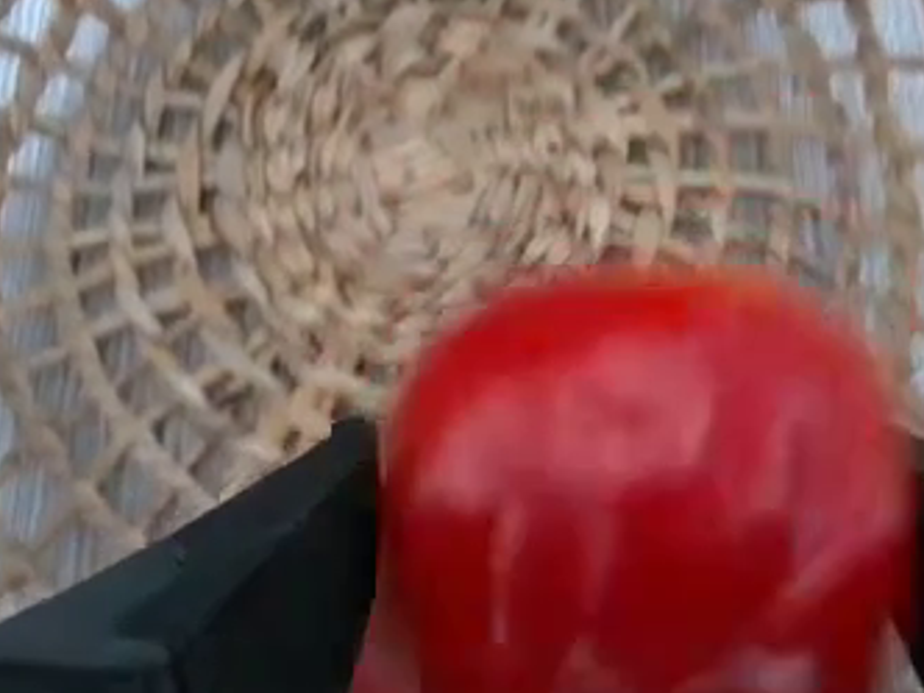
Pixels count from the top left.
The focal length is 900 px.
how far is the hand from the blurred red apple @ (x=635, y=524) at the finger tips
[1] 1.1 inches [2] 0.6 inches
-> 1
